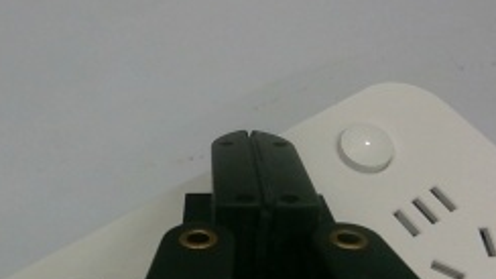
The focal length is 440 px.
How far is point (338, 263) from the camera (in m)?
0.067
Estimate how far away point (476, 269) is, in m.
0.104
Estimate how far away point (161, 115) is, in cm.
16.7
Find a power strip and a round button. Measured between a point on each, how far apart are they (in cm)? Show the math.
Power strip: at (438, 214), depth ≈ 11.2 cm
Round button: at (366, 145), depth ≈ 12.1 cm
Gap in the image plane ≈ 2.4 cm
Depth gap = 12.1 − 11.2 = 0.9 cm
Total distance = √(gap in the image plane² + depth gap²) = √(2.4² + 0.9²) = 2.6 cm
